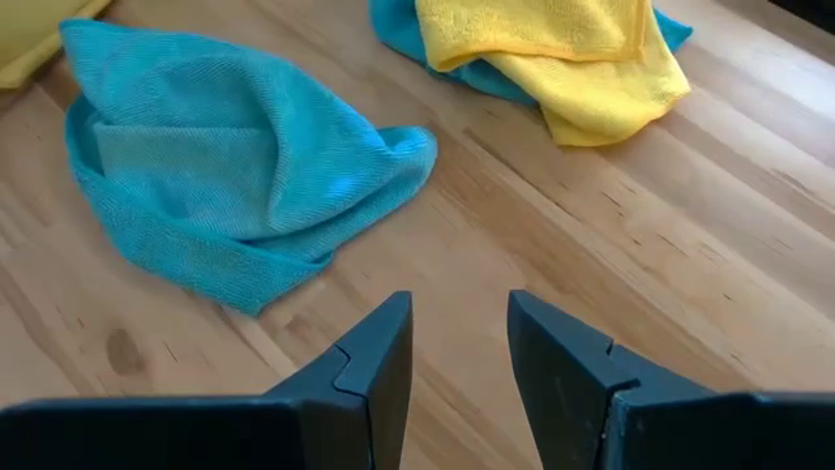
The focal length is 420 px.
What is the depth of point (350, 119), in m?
0.262
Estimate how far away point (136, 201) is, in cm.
25.8
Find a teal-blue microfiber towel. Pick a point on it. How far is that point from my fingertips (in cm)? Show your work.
Where the fingertips would meet: at (466, 307), depth ≈ 10.9 cm
Teal-blue microfiber towel: at (236, 170), depth ≈ 26.1 cm
Forward = object depth − fingertip depth = 26.1 − 10.9 = 15.2 cm
Right of the fingertips ≈ -12.8 cm
Down from the fingertips ≈ -5.9 cm
Distance = √(forward² + right² + down²) = √(15.2² + (-12.8)² + (-5.9)²) = 20.7 cm
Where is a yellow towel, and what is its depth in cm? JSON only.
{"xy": [35, 21], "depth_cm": 30.0}
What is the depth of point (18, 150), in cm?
29.4
